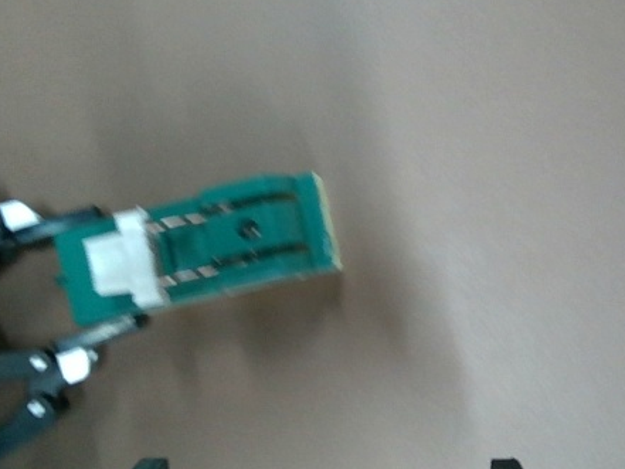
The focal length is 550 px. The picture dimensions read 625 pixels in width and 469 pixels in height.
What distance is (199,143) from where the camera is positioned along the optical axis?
278 mm

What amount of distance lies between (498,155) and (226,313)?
0.152 meters

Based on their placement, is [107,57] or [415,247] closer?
[415,247]

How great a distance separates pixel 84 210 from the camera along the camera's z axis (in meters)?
0.261

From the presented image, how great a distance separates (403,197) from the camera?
0.264 m

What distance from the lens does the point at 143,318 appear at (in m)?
0.269

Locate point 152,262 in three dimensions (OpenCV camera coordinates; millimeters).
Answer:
(-64, 12, 228)

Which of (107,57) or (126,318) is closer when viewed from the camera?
(126,318)

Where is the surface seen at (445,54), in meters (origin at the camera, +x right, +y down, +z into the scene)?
(0.064, -0.086, 0.265)

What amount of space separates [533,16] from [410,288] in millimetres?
143

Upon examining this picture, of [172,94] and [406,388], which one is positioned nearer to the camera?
[406,388]

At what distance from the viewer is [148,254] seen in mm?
227

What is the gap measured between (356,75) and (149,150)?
4.23 inches

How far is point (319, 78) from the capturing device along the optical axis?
0.272 m

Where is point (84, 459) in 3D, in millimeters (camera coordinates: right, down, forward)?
(-114, 113, 277)

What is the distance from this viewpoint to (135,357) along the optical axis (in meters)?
0.276

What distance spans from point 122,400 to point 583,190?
0.247 metres

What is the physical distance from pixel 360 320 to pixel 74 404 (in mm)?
149

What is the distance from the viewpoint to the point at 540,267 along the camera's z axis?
25.3 centimetres

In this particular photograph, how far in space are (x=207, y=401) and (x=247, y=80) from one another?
158 mm

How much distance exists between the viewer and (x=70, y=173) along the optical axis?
0.936 feet
